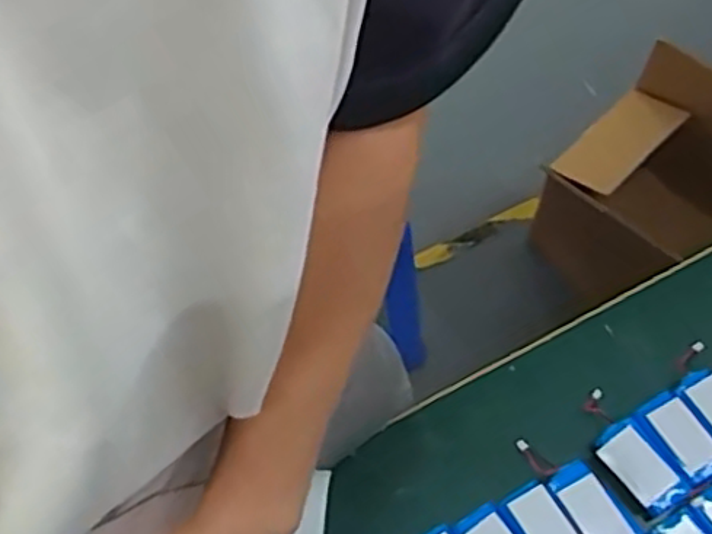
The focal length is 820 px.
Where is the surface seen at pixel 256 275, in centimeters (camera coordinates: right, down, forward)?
(-3.9, 0.3, 32.4)

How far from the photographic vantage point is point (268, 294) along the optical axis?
335mm

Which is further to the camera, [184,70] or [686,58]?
[686,58]

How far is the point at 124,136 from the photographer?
24.2cm

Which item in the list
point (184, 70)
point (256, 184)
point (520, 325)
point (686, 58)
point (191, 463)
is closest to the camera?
point (184, 70)

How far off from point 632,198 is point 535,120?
1.418 metres

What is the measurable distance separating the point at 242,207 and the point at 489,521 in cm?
36.4

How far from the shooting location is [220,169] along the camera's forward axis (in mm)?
271

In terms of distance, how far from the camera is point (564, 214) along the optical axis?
4.840ft

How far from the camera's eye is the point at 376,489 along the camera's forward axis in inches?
23.20

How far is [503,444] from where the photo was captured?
1.993 feet

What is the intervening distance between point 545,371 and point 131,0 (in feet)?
1.650

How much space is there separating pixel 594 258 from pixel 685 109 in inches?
11.76

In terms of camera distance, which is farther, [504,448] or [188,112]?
[504,448]

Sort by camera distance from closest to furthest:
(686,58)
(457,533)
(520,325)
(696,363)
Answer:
(457,533)
(696,363)
(686,58)
(520,325)

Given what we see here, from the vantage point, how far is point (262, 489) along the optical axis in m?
0.418

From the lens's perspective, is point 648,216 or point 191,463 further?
point 648,216

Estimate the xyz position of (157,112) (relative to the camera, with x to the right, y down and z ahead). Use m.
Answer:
(-0.059, -0.046, 0.243)

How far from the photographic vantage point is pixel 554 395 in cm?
63.3

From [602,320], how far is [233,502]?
1.221ft

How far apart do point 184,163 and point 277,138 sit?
0.033 meters

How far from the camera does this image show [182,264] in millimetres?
298

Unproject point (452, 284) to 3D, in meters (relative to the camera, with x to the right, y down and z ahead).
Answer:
(0.171, 0.031, 1.462)
